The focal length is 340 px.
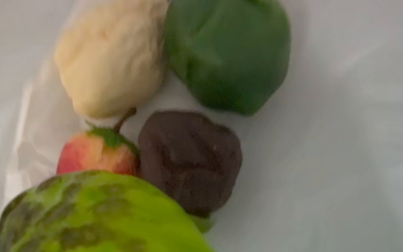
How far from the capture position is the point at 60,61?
203mm

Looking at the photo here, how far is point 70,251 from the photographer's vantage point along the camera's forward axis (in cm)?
6.3

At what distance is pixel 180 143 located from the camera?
17.7 cm

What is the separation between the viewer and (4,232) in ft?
0.248

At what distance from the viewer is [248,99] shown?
20.2 centimetres

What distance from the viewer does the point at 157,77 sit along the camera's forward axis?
21.3 centimetres

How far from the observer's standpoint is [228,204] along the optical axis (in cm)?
20.6

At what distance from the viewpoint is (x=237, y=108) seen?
207mm

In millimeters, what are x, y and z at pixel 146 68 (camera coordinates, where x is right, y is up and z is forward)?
(-35, 32, 208)

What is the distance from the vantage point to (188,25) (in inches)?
7.86
